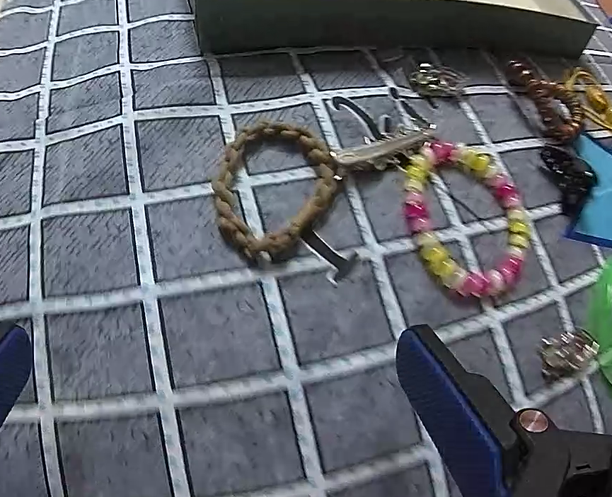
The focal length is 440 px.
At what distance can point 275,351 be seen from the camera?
0.148 m

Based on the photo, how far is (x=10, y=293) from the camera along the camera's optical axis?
13.6 cm

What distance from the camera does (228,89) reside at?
191 mm

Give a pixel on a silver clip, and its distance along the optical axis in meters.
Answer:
(384, 146), 0.186 meters

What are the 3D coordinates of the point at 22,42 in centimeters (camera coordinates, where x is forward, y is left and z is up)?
(18.9, 15.7, 11.7)

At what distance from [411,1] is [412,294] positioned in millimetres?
148

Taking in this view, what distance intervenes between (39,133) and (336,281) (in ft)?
0.474

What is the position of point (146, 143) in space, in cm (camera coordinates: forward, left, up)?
(17.2, 6.7, 4.4)

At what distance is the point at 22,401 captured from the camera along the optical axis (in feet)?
0.400

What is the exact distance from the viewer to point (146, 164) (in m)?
0.168

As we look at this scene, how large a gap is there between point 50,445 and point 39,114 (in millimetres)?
150

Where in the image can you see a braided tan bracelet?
(228, 199)

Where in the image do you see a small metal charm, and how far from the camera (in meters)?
(568, 351), 0.165 meters

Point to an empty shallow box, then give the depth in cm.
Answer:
(391, 19), 20.9 cm

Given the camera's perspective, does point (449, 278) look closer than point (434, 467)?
No

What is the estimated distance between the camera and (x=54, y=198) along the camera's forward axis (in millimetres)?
154

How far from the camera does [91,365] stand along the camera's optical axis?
0.437ft

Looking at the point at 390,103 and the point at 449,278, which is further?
the point at 390,103

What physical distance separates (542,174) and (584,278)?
5.9cm

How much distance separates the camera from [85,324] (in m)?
0.138

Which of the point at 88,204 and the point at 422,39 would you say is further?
the point at 422,39

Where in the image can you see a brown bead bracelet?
[550, 114]
